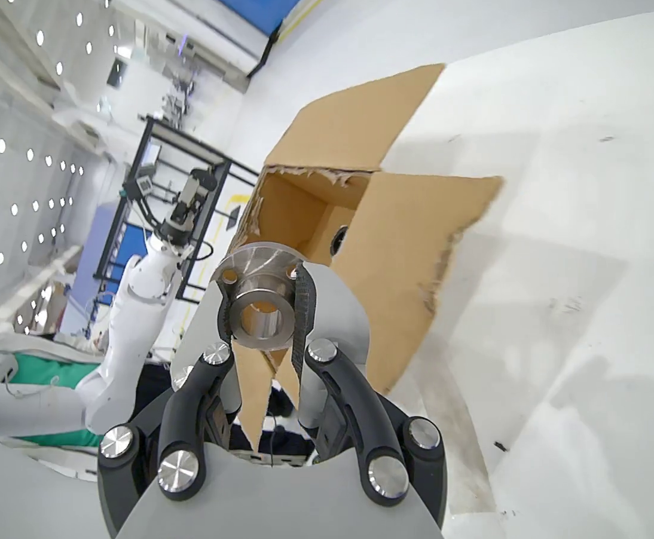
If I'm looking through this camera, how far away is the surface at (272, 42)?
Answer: about 12.9 feet
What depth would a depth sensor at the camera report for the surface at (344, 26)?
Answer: about 8.0 feet
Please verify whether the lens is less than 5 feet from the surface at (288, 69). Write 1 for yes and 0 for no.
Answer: 0
